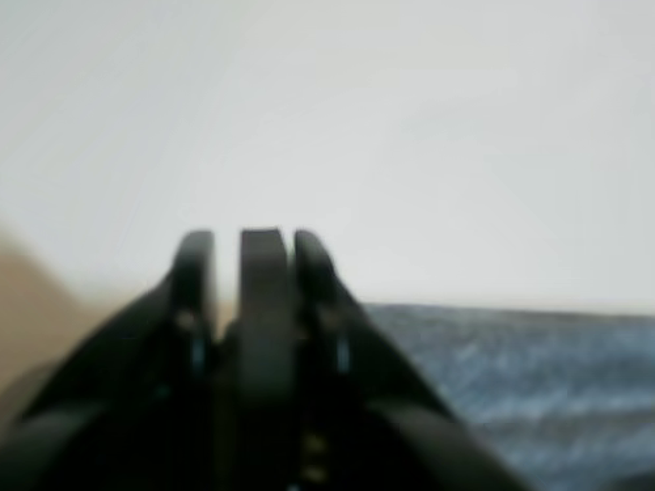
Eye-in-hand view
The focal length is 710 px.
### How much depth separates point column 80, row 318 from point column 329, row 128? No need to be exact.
Around 3 cm deeper.

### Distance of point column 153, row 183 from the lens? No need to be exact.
I'd say 17 cm.

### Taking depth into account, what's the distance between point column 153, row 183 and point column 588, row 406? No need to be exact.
Close to 11 cm.

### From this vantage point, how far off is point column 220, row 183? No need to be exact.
Somewhere near 17 cm.

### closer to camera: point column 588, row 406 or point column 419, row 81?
The closer one is point column 588, row 406.

